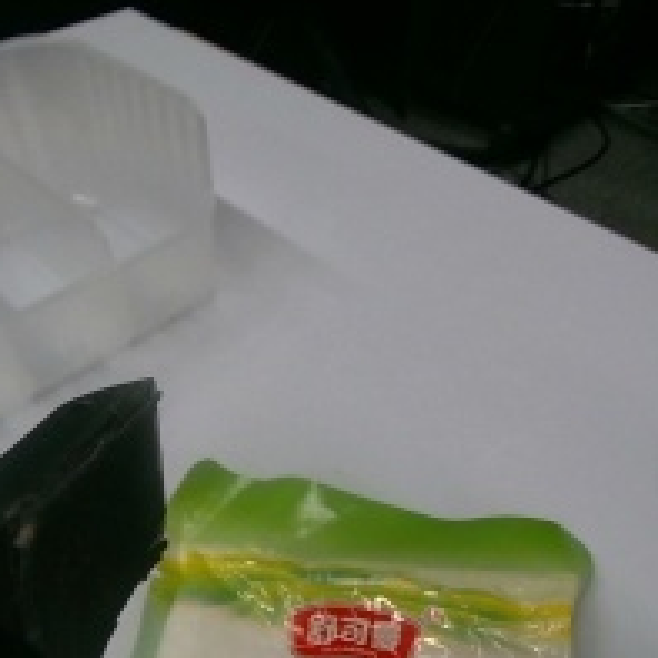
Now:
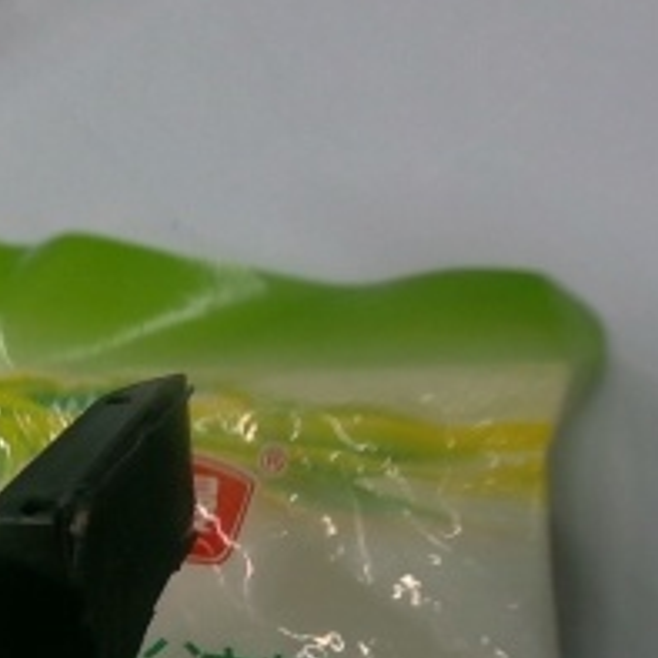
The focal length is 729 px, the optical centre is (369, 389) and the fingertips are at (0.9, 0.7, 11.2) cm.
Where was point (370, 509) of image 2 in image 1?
[483, 643]
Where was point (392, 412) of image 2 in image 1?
[491, 598]
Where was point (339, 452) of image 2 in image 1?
[464, 612]
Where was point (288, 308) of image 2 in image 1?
[419, 531]
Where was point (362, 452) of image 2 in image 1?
[476, 614]
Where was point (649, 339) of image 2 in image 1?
[619, 568]
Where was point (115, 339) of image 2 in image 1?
[329, 541]
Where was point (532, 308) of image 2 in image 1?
[554, 542]
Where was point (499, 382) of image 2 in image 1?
[543, 582]
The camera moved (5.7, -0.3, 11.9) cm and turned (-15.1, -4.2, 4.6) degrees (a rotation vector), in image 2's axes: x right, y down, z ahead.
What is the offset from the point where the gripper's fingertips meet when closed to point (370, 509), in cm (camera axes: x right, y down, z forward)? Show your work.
Match in image 1: (483, 643)
Lens distortion: small
With the camera's turn undone = (483, 643) rotated by (15.1, 4.2, -4.6) degrees = (543, 432)
Shift in x = 543 - 370 = 173 px
Pixels from centre = 543 - 369 = 174 px
Depth = (focal length * move right - pixels from centre * move ahead) / shift = (729 * 5.7 - 174 * 11.9) / 173 = (4155.3 - 2070.6) / 173 = 2084.7 / 173 = 12.1 cm
Right of the camera = (x - centre x) * depth / focal length = (370 - 369) * 12.1 / 729 = 0.0 cm
Down from the camera = (y - centre y) * depth / focal length = (509 - 389) * 12.1 / 729 = 2.0 cm
From the fingertips = (right, down, depth) - fingertips = (0.0, 2.0, 12.1) - (0.9, 0.7, 11.2) = (-0.9, 1.3, 0.9) cm
Would closing now pinch that exact spot? maybe
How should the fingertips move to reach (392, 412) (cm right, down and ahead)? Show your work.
Match in image 1: (491, 598)
Lens distortion: small
With the camera's turn undone = (491, 598) rotated by (15.1, 4.2, -4.6) degrees = (550, 390)
Shift in x = 550 - 392 = 158 px
Pixels from centre = 550 - 369 = 181 px
Depth = (focal length * move right - pixels from centre * move ahead) / shift = (729 * 5.7 - 181 * 11.9) / 158 = (4155.3 - 2153.9) / 158 = 2001.4 / 158 = 12.7 cm
Right of the camera = (x - centre x) * depth / focal length = (392 - 369) * 12.7 / 729 = 0.4 cm
Down from the camera = (y - centre y) * depth / focal length = (412 - 389) * 12.7 / 729 = 0.4 cm
From the fingertips = (right, down, depth) - fingertips = (0.4, 0.4, 12.7) - (0.9, 0.7, 11.2) = (-0.5, -0.3, 1.5) cm
Would closing now pinch that exact spot? maybe
